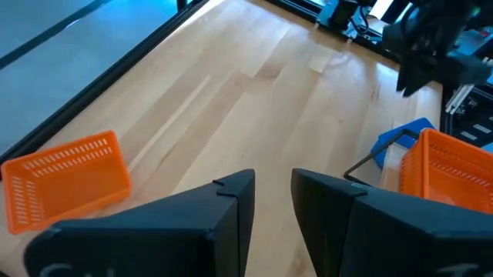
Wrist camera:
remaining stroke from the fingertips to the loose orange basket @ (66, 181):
25.7 cm.
